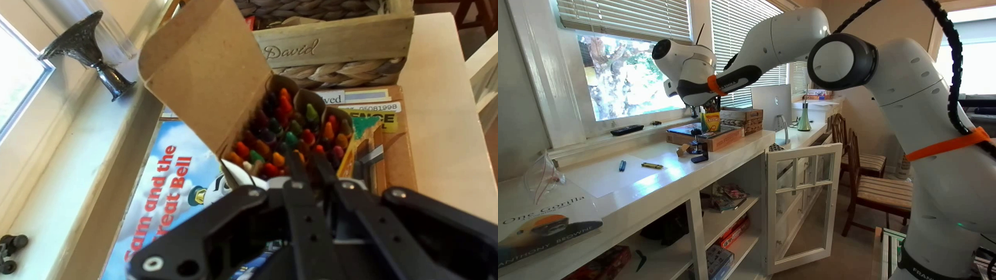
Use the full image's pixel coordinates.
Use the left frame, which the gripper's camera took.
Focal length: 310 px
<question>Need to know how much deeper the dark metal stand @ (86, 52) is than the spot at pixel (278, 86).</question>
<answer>Around 6.0 inches, I think.</answer>
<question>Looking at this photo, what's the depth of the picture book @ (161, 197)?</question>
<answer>Somewhere near 12.7 inches.</answer>
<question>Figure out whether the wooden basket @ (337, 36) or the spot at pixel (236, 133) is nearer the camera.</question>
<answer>The spot at pixel (236, 133) is in front.</answer>
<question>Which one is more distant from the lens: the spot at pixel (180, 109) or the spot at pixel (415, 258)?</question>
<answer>I'd go with the spot at pixel (180, 109).</answer>
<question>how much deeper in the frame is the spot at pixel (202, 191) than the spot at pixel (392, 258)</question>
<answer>Estimated 9.2 inches.</answer>
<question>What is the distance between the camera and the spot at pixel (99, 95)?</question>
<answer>The camera is 16.6 inches from the spot at pixel (99, 95).</answer>
